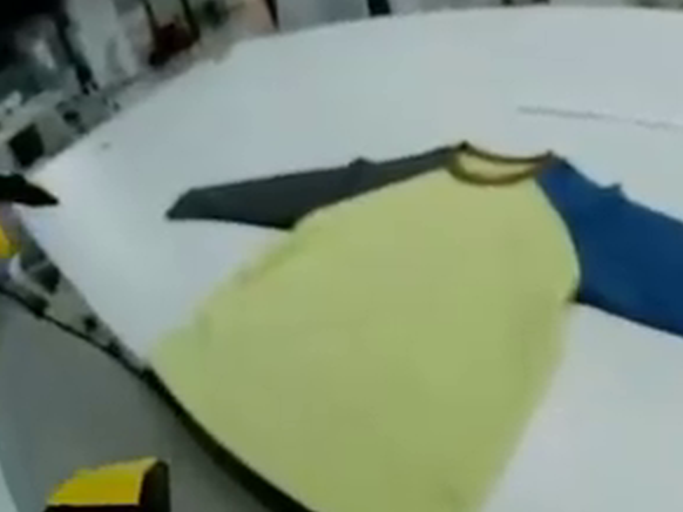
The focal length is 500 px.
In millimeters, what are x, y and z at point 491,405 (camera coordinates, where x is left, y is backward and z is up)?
(-101, -323, -104)

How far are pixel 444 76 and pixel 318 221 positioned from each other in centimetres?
45.5

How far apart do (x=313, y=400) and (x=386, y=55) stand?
3.050ft

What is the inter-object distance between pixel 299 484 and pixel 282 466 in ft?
0.075

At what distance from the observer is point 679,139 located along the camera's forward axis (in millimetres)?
482

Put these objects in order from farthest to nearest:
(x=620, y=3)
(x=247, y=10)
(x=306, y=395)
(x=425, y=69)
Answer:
1. (x=247, y=10)
2. (x=620, y=3)
3. (x=425, y=69)
4. (x=306, y=395)

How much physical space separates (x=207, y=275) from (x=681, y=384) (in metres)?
0.513

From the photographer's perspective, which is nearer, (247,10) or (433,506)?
(433,506)

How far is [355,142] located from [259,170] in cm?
16.4

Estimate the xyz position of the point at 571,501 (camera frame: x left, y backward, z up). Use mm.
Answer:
(-131, -250, -150)

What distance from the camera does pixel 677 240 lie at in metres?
0.368

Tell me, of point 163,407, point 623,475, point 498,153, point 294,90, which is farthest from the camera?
point 294,90

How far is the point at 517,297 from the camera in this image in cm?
39.0

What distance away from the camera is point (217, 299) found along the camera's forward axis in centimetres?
54.9

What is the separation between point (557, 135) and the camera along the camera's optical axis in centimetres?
57.6

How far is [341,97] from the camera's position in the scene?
948 mm

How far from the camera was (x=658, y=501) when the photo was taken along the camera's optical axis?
224 millimetres

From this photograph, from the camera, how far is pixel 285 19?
348.3 centimetres

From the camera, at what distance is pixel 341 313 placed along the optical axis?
455mm

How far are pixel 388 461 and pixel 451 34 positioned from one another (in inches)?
41.44

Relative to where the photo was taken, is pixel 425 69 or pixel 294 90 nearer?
pixel 425 69

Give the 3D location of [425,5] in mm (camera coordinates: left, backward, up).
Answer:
(-477, -2885, 1605)

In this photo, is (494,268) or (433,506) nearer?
(433,506)
